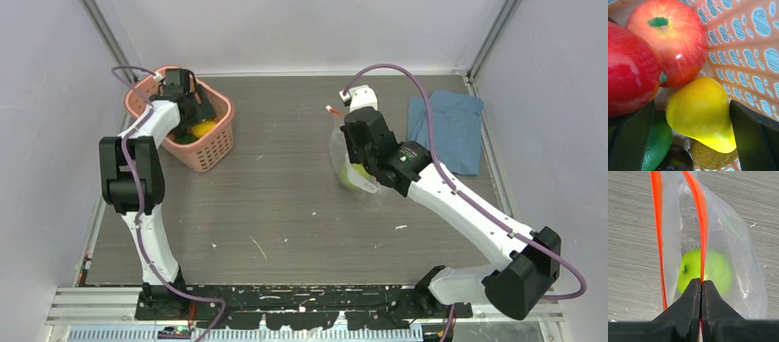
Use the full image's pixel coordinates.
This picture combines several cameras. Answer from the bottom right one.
- dist the zip-top bag at 740,259 to the spot at 609,267 (mm)? Answer in a sentence.
- The segment joining the zip-top bag at 740,259 and the spot at 609,267 has a length of 216 mm.
- How far do you reckon the spot at 757,277 is from the spot at 639,219 (mm)? Answer in a sentence.
- The distance separating the spot at 757,277 and the spot at 639,219 is roughly 218 mm.
- So how far away from us is the zip-top bag at 740,259 in this picture (mm)? Tell me briefly.
- The zip-top bag at 740,259 sits 395 mm from the camera.
- is the spot at 639,219 further away than 600 mm from cam
Return a boolean.
- false
- Are the camera and the spot at 682,248 more than 900 mm apart? Return a boolean.
- false
